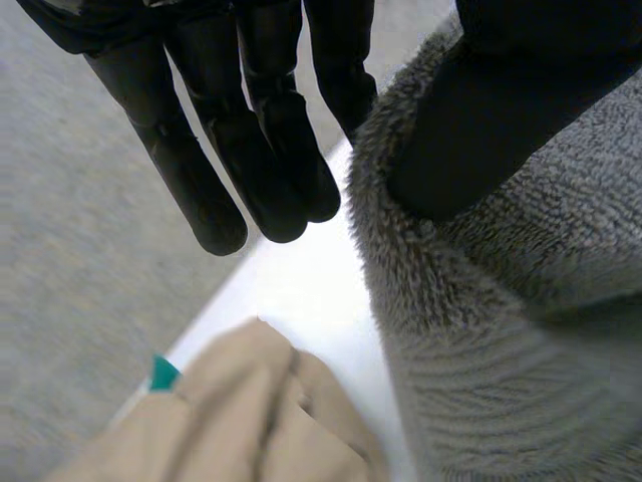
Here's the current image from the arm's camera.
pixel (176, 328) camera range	0.62 m
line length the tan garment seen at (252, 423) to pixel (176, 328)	0.38 m
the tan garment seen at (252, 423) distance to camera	0.29 m
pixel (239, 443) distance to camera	0.28 m
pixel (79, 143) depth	0.53 m
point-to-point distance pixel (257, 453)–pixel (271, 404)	0.04 m
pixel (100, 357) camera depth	0.57 m
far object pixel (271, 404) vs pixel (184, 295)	pixel (184, 295)
